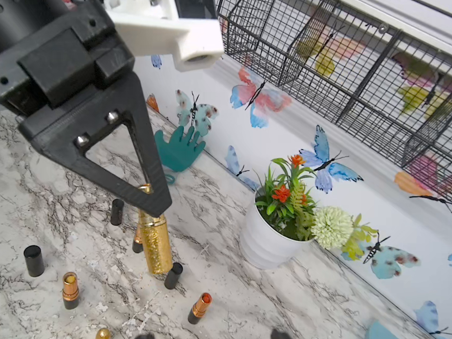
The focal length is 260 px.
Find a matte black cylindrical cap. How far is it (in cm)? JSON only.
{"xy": [34, 259], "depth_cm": 35.0}
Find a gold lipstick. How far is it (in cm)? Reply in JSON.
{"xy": [70, 291], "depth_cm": 33.1}
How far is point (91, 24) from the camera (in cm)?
12.2
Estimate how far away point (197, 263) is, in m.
0.478
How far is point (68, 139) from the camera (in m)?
0.129
